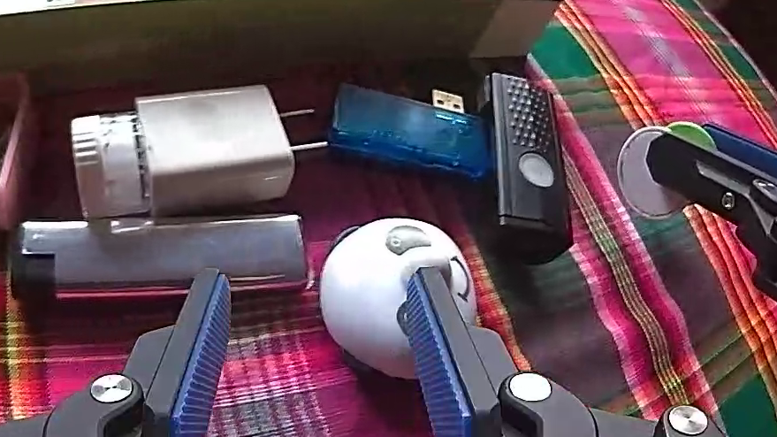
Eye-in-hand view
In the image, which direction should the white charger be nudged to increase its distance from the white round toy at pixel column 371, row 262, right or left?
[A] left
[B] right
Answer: [A] left
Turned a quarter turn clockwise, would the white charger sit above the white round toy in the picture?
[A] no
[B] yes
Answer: [B] yes
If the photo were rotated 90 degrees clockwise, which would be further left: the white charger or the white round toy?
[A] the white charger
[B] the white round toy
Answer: [B] the white round toy
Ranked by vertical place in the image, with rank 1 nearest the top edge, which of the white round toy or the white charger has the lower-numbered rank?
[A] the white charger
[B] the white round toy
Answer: [A] the white charger
